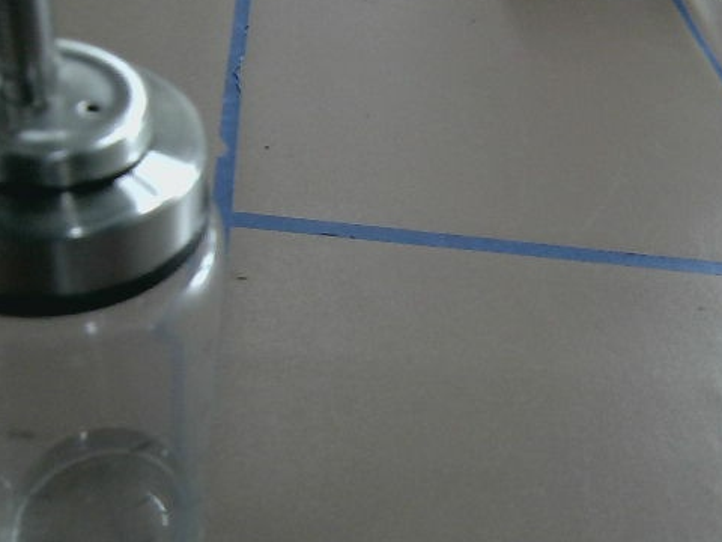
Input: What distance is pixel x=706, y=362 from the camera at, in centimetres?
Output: 35.0 centimetres
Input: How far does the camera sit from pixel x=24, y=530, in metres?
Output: 0.174 metres
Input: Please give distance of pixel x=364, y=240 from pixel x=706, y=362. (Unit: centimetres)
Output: 18.8 centimetres
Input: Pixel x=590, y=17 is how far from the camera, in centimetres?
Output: 59.4 centimetres
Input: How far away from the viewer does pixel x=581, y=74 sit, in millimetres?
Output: 522 millimetres
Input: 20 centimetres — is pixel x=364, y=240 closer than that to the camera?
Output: nope
